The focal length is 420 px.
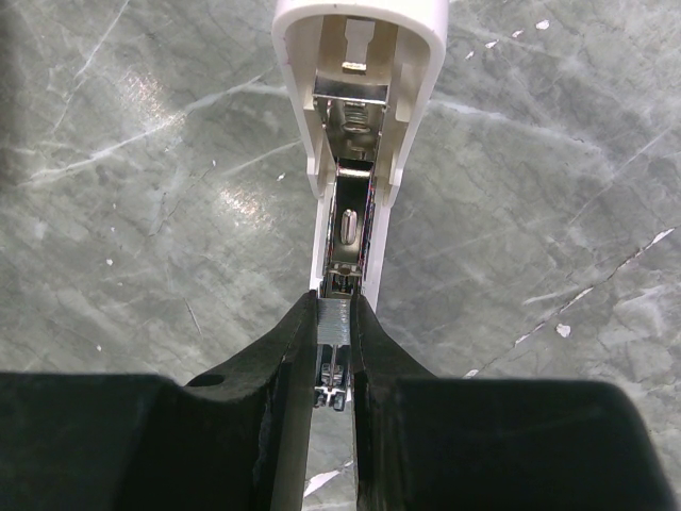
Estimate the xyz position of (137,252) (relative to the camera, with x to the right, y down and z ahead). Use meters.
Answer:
(-0.096, 0.000, 0.190)

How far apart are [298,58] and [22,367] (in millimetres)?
221

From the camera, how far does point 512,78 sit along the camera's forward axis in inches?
6.55

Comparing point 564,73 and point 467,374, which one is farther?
point 467,374

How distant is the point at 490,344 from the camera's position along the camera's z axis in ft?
0.627

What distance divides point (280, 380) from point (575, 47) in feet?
0.555

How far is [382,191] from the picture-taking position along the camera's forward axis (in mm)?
142

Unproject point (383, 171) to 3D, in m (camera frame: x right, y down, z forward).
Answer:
(0.011, -0.025, 0.131)

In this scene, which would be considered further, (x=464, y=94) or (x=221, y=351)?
(x=221, y=351)

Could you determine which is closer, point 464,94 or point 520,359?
point 464,94

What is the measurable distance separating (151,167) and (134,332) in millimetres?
79

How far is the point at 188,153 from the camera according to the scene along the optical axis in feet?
0.587

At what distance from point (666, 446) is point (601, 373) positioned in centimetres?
5.1

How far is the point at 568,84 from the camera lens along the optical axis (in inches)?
6.53

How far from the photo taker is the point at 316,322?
0.127 metres

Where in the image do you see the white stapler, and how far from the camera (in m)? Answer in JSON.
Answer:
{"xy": [355, 65], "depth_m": 0.079}

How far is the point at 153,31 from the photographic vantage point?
16.9 cm

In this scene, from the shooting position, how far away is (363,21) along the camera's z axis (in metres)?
0.070
